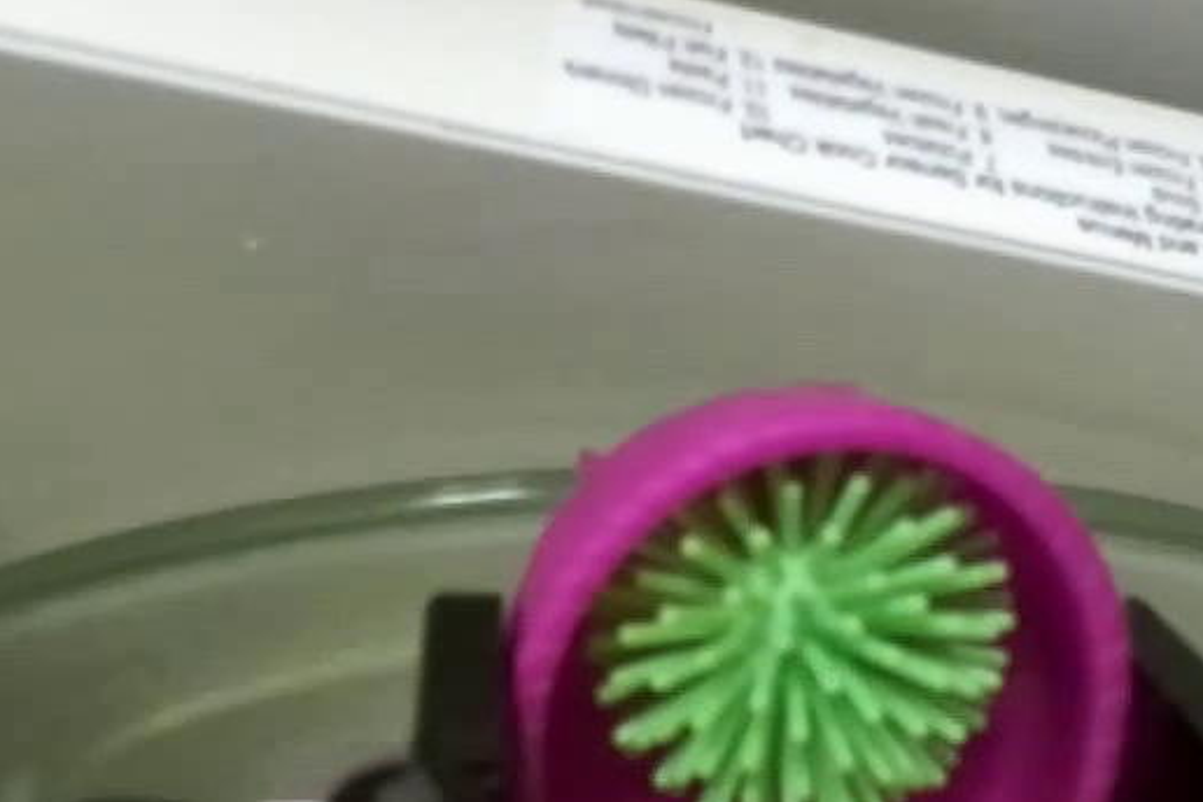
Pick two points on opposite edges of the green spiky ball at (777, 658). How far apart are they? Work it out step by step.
Physical span ≈ 4.0 cm
Opposite edges: (612, 714), (1003, 583)
Apparent span = √((1003 − 612)² + (714 − 583)²) = 412 px
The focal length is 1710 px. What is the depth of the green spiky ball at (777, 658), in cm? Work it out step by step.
Depth = focal length × physical span ÷ apparent span = 1710 × 4.0 ÷ 412 = 16.6 cm
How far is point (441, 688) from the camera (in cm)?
14.3
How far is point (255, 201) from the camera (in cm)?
19.9
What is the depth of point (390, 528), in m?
0.223
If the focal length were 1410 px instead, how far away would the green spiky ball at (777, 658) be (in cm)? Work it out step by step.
Depth = focal length × physical span ÷ apparent span = 1410 × 4.0 ÷ 412 = 13.7 cm
